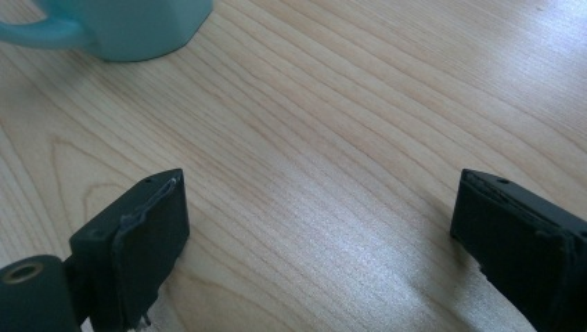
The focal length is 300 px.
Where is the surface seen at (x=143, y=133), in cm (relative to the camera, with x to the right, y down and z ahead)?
(-5.9, -1.3, 11.8)

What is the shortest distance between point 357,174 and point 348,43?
6.9cm

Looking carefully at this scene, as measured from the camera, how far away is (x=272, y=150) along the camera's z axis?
0.114m

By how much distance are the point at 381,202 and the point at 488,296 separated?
0.041 meters

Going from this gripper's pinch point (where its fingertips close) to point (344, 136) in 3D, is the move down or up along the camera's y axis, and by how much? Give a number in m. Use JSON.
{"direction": "up", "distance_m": 0.018}

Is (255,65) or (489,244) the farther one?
(255,65)

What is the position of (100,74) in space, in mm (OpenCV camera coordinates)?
(-86, -41, 133)

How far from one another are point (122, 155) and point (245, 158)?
0.155 ft

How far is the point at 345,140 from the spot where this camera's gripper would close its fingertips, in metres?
0.020

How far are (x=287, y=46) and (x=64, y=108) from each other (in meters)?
0.099

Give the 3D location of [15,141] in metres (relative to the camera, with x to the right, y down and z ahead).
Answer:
(-0.109, -0.009, 0.117)

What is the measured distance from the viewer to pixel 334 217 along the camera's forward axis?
0.102m

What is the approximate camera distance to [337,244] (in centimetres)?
9.8

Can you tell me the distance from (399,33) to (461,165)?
0.072 m

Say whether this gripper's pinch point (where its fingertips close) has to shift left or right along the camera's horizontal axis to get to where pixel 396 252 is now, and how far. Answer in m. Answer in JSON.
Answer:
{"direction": "right", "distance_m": 0.024}

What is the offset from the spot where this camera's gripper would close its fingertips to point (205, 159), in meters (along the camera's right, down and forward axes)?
(-0.042, -0.009, 0.000)

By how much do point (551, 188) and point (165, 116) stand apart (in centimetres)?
14.7

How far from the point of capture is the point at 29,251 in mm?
98

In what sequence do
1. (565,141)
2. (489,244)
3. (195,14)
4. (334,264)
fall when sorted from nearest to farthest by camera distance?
(489,244) → (334,264) → (565,141) → (195,14)

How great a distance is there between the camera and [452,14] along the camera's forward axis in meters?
0.150

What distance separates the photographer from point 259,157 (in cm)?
11.3

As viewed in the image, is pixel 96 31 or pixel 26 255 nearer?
pixel 26 255

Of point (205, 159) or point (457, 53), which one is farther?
point (457, 53)

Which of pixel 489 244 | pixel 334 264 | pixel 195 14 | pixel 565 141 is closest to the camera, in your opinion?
pixel 489 244

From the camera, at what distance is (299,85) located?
12.9 cm

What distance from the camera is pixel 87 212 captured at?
10.4cm

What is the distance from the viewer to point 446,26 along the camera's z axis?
0.479 ft
